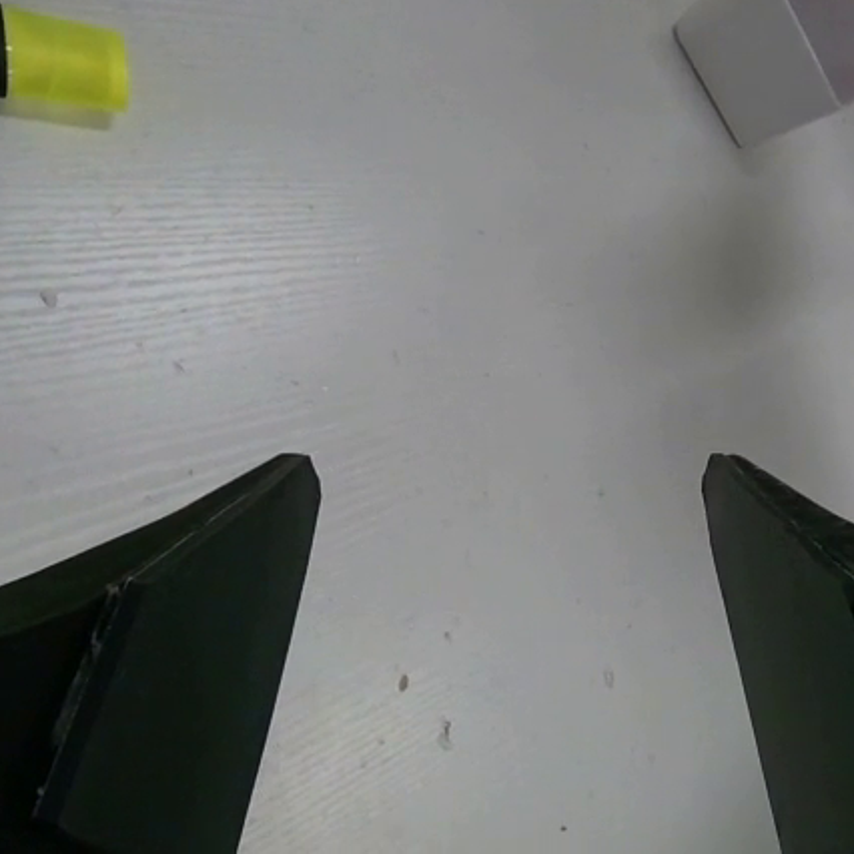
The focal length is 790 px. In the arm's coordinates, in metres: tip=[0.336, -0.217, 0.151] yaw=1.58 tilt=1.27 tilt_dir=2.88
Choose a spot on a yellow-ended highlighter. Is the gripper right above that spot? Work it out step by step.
Yellow-ended highlighter: at (17, 55)
Where the gripper would land: (231, 528)
Gap right in the picture ≈ -0.082 m
Gap up in the picture ≈ 0.125 m
Picture right, in the arm's axes = (cos(yaw), sin(yaw)) = (cos(1.58), sin(1.58)) = (-0.009, 1.000)
Picture up, in the arm's axes = (-sin(yaw), cos(yaw)) = (-1.000, -0.009)
Move = gap right × picture right + gap up × picture up = -0.082 × (-0.009, 1.000) + 0.125 × (-1.000, -0.009) = (-0.124, -0.083) m
Target = tip + move = (0.336, -0.217) + (-0.124, -0.083) = (0.212, -0.300) m
Length of the move = √((-0.124)² + (-0.083)²) = 0.149 m
Lined up (within 0.02 m)? 0.149 ≥ 0.02, so no
